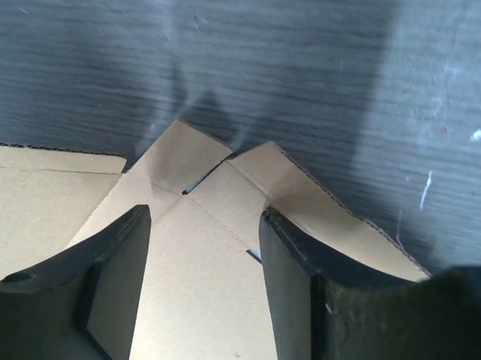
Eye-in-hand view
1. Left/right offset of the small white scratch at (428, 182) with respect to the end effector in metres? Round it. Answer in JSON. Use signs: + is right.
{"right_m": 0.08}
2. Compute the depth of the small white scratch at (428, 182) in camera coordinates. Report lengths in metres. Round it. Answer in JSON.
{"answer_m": 0.12}
